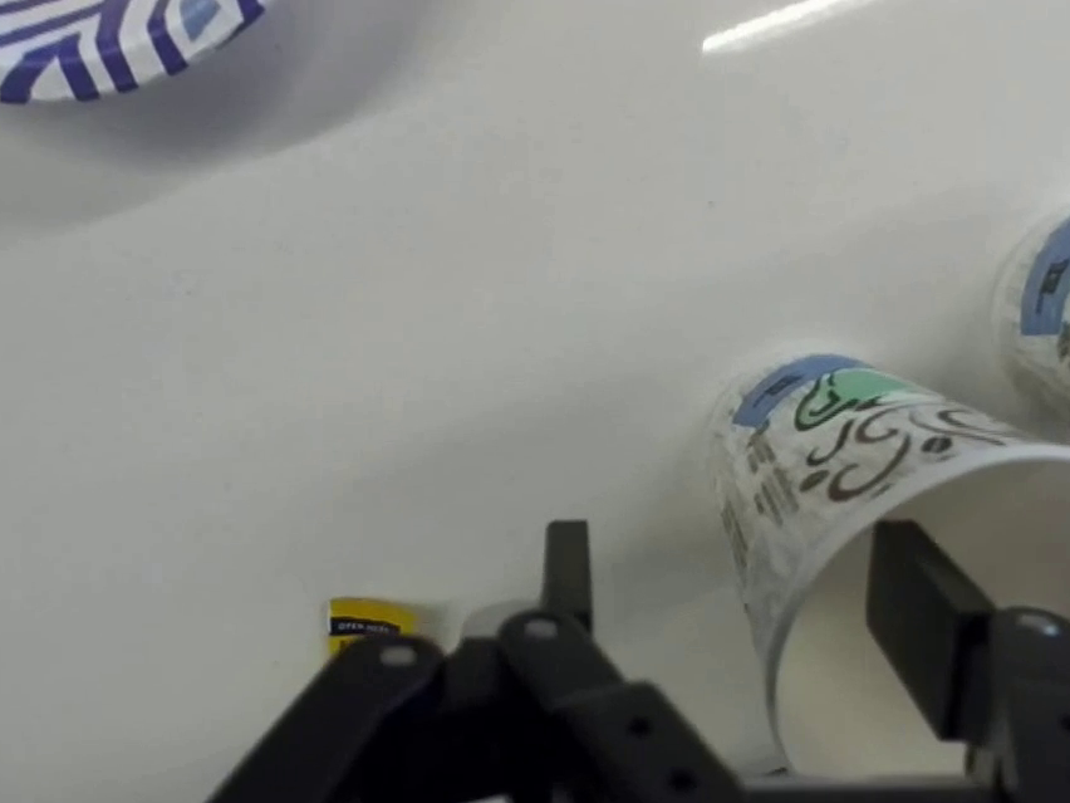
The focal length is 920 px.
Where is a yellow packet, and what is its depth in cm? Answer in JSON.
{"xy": [348, 611], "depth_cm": 28.0}
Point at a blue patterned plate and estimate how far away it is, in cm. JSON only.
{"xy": [19, 52], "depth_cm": 18.8}
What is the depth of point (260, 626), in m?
0.283
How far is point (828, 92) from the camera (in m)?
0.237
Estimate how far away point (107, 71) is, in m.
0.189
